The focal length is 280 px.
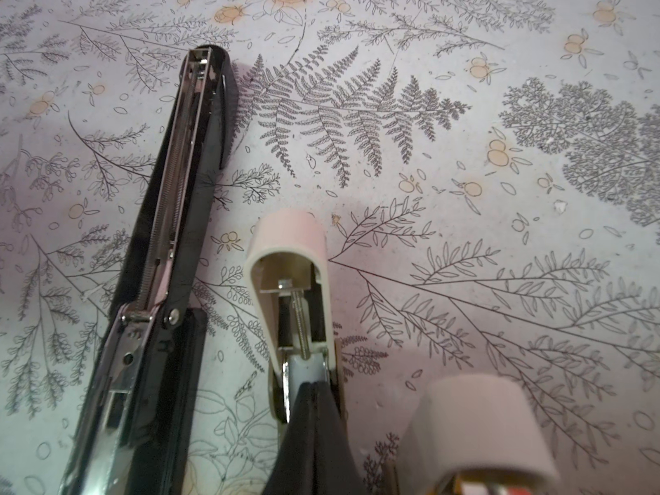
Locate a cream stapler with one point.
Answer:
[287,257]

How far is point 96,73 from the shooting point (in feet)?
0.62

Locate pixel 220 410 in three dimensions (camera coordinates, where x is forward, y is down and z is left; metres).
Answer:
(0.119, 0.066, 0.048)

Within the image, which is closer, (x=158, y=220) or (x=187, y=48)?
(x=158, y=220)

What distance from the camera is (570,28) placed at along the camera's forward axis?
0.609 feet

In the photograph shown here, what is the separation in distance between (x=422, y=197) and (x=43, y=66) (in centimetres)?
28.6

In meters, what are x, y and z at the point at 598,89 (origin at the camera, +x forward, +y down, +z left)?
(0.169, -0.087, -0.156)

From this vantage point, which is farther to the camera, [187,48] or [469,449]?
[187,48]

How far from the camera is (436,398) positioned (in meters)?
0.06

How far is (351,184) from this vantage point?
0.501 feet

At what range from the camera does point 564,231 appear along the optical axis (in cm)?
14.1

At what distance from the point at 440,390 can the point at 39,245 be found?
20.7cm

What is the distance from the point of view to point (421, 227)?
14.4cm

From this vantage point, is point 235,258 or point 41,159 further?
point 41,159

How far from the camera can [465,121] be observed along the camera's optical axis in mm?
164

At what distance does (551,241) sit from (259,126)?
0.17 metres

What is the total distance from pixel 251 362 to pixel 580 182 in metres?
0.18

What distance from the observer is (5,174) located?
16.2 centimetres
